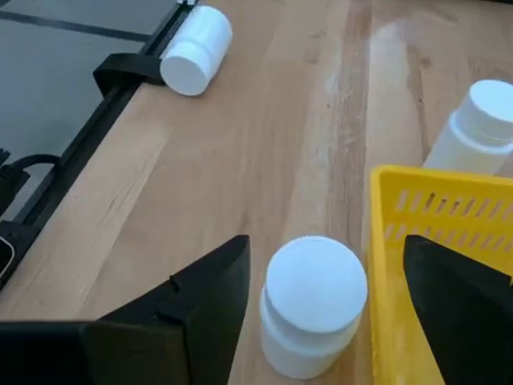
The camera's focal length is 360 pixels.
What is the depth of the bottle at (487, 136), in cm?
19.5
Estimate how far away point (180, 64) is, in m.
0.27
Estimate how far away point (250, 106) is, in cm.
28.2
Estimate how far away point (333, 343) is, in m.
0.13
